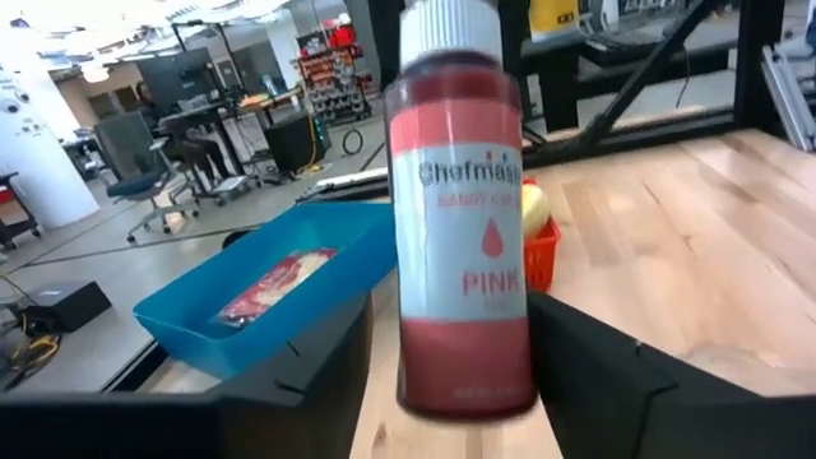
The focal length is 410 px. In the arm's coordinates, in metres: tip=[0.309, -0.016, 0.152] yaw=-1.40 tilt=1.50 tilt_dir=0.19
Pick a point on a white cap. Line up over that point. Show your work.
White cap: pixel (443, 24)
Spot straight below the gripper: (449, 305)
Offset right in the image ≈ 0.013 m
Offset up in the image ≈ 0.006 m
Image right, in the arm's axes = (cos(yaw), sin(yaw)) = (cos(-1.40), sin(-1.40)) = (0.170, -0.985)
Image up, in the arm's axes = (-sin(yaw), cos(yaw)) = (0.985, 0.170)
Move = offset right × image right + offset up × image up = 0.013 × (0.170, -0.985) + 0.006 × (0.985, 0.170) = (0.008, -0.012) m
Goal = tip + move = (0.309, -0.016) + (0.008, -0.012) = (0.317, -0.028) m
Length of the move = √(0.008² + (-0.012)²) = 0.014 m
Already lined up (within 0.02 m)? 0.014 < 0.02, so yes
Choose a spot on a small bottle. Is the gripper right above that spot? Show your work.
Small bottle: pixel (451, 96)
Spot straight below the gripper: (449, 305)
Offset right in the image ≈ 0.012 m
Offset up in the image ≈ -0.001 m
Image right, in the arm's axes = (cos(yaw), sin(yaw)) = (cos(-1.40), sin(-1.40)) = (0.170, -0.985)
Image up, in the arm's axes = (-sin(yaw), cos(yaw)) = (0.985, 0.170)
Move = offset right × image right + offset up × image up = 0.012 × (0.170, -0.985) + (-0.001) × (0.985, 0.170) = (0.001, -0.012) m
Goal = tip + move = (0.309, -0.016) + (0.001, -0.012) = (0.310, -0.028) m
Length of the move = √(0.001² + (-0.012)²) = 0.012 m
Lined up (within 0.02 m)? 0.012 < 0.02, so yes
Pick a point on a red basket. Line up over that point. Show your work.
Red basket: pixel (539, 246)
Spot straight below the gripper: (449, 305)
Offset right in the image ≈ 0.073 m
Offset up in the image ≈ 0.232 m
Image right, in the arm's axes = (cos(yaw), sin(yaw)) = (cos(-1.40), sin(-1.40)) = (0.170, -0.985)
Image up, in the arm's axes = (-sin(yaw), cos(yaw)) = (0.985, 0.170)
Move = offset right × image right + offset up × image up = 0.073 × (0.170, -0.985) + 0.232 × (0.985, 0.170) = (0.241, -0.032) m
Goal = tip + move = (0.309, -0.016) + (0.241, -0.032) = (0.550, -0.048) m
Length of the move = √(0.241² + (-0.032)²) = 0.243 m
Already lined up (within 0.02 m)? 0.243 ≥ 0.02, so no
